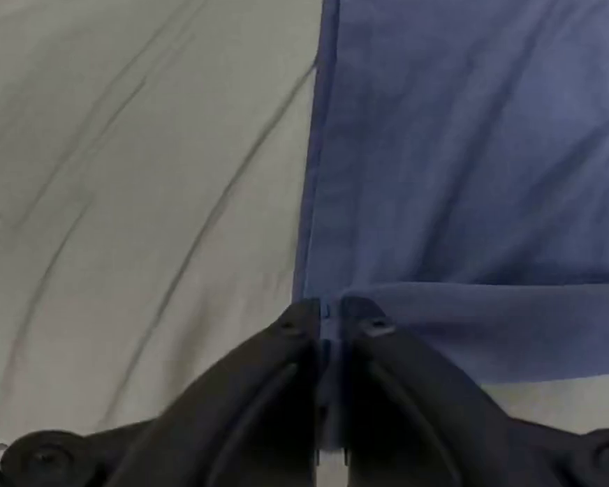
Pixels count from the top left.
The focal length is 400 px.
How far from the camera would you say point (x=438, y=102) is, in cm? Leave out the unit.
19.4

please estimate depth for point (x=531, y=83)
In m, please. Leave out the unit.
0.204

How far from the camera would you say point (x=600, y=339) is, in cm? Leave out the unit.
14.4

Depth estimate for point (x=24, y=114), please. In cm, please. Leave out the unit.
17.6

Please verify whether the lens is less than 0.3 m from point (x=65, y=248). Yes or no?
yes

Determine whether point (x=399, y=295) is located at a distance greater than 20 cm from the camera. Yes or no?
no

